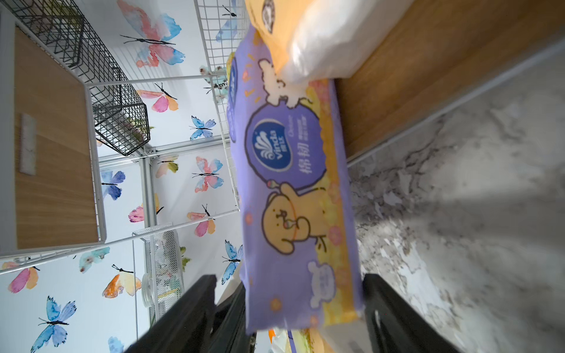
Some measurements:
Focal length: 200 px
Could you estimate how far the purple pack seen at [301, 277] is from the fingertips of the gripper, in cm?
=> About 1.8 cm.
